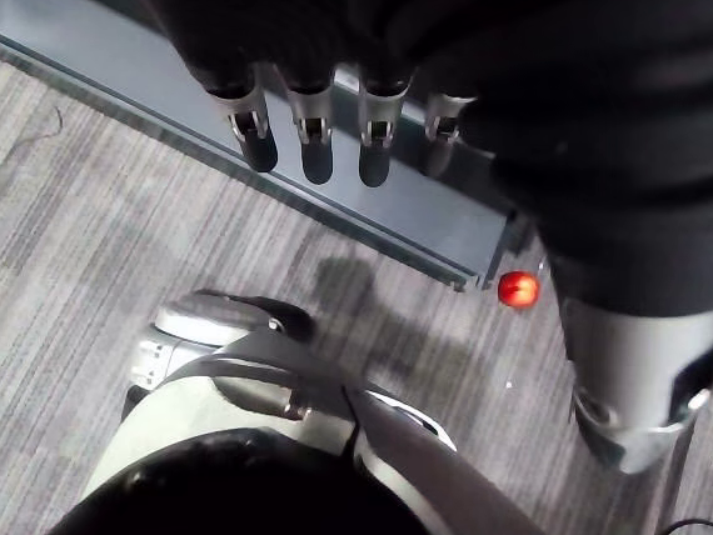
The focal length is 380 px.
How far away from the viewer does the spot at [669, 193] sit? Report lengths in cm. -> 5.7 centimetres
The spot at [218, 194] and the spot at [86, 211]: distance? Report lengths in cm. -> 17.7 centimetres
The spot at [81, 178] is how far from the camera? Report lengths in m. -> 0.538 metres
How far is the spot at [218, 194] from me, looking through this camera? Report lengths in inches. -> 22.6 inches
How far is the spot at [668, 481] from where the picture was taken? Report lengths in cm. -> 62.7 centimetres
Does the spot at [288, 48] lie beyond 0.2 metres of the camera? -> No
